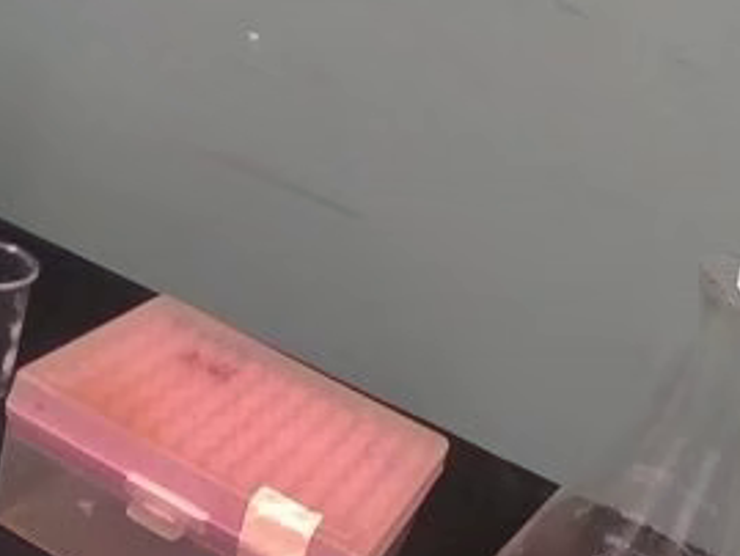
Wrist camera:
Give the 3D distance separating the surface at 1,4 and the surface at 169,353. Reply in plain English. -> As the crow flies, the surface at 1,4 to the surface at 169,353 is 0.529 m.
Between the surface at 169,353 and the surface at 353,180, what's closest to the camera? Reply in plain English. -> Checking the surface at 169,353 against the surface at 353,180, the one with less depth is the surface at 169,353.
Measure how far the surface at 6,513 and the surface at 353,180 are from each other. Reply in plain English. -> distance from the surface at 6,513 to the surface at 353,180 is roughly 0.439 m
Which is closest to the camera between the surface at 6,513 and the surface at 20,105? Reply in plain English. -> When the surface at 6,513 and the surface at 20,105 are compared by distance to the camera, the closer is the surface at 6,513.
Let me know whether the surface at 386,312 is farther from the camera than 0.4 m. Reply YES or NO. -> YES
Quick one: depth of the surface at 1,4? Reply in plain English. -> In this image, the depth of the surface at 1,4 is roughly 0.787 m.
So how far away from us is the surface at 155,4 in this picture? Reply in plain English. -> The camera's distance to the surface at 155,4 comes out to 0.746 m.
